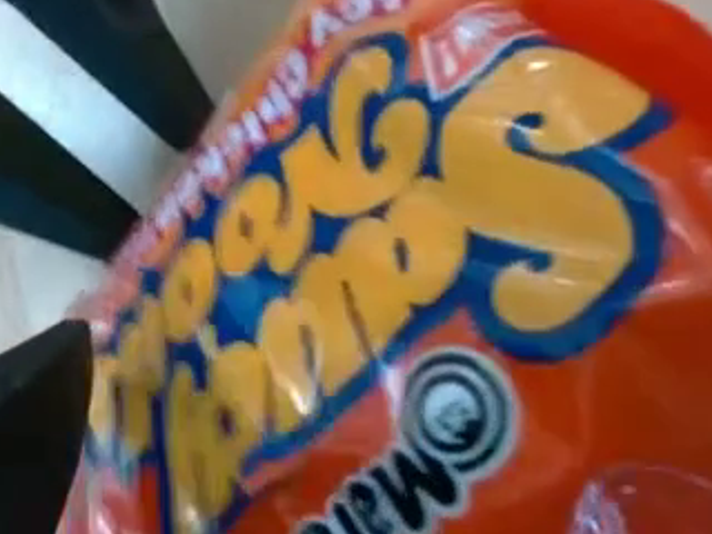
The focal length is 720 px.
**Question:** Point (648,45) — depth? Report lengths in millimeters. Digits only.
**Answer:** 104

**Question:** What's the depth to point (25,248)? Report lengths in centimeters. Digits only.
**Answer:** 20.8

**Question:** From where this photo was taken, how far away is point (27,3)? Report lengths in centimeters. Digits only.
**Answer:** 12.6

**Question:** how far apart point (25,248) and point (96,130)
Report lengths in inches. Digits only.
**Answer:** 1.9

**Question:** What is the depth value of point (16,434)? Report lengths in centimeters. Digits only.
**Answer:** 7.5

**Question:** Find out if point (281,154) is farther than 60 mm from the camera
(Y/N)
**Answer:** Y

